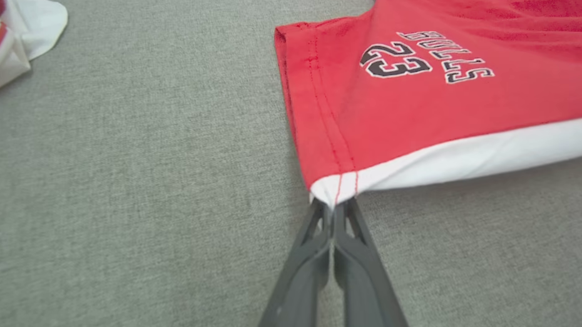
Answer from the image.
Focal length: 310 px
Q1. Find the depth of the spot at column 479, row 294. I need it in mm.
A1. about 121 millimetres

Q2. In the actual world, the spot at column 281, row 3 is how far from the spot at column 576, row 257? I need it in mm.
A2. about 237 millimetres

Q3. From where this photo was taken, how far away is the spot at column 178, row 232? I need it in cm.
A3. about 12.8 centimetres

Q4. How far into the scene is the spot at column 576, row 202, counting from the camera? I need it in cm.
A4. about 14.1 centimetres

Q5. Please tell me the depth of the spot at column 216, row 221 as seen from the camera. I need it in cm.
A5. about 13.1 centimetres

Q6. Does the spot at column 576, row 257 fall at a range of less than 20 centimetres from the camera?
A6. yes

